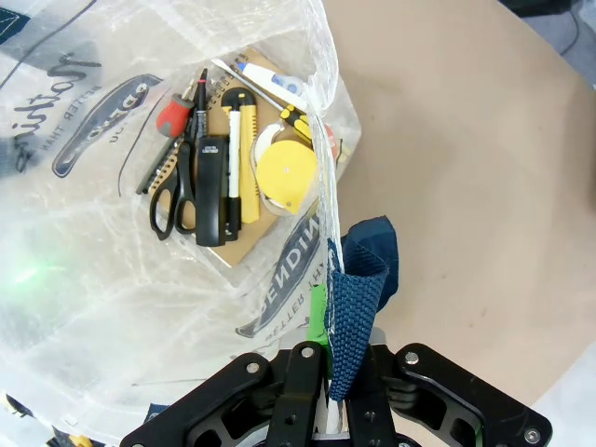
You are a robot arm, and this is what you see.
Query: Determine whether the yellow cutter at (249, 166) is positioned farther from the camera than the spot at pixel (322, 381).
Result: yep
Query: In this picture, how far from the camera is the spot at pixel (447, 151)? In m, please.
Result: 0.33 m
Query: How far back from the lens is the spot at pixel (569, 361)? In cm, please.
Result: 37 cm
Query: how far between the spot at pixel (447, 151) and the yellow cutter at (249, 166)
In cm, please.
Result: 21 cm
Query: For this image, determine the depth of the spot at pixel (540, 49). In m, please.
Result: 0.29 m
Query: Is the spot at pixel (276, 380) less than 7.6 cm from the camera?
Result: nope
